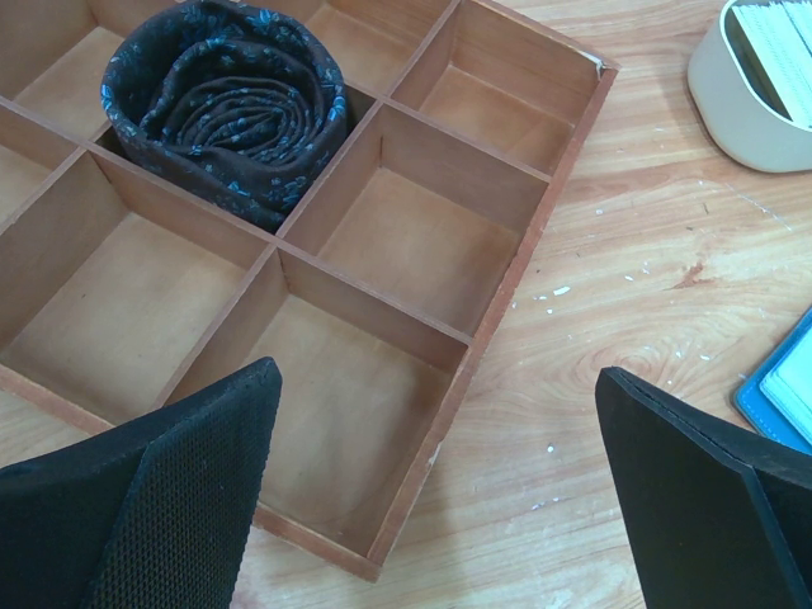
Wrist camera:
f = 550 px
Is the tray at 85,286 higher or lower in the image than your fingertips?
Higher.

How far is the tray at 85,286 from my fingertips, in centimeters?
17.7 centimeters.

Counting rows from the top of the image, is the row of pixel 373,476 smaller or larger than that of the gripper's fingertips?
Larger.

